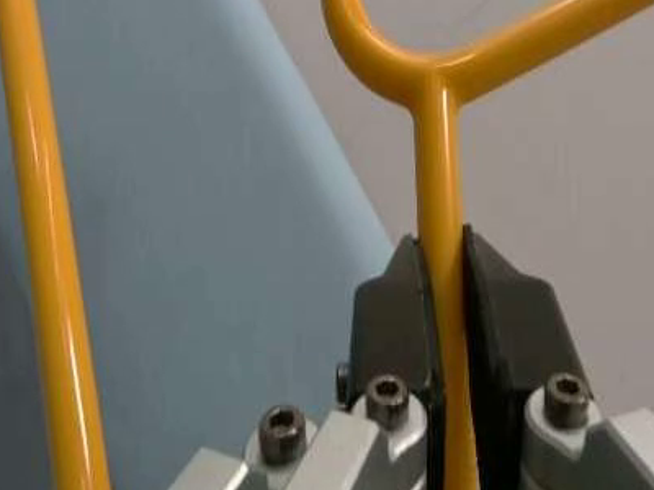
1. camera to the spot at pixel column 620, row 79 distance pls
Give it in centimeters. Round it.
around 62 centimeters
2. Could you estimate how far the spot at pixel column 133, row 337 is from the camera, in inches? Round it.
around 26 inches
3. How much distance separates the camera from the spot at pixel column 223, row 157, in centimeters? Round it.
around 65 centimeters
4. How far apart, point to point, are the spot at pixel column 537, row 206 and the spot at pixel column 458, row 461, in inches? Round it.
around 23 inches
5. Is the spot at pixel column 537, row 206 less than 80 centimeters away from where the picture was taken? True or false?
true
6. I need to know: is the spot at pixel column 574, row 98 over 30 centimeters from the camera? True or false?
true
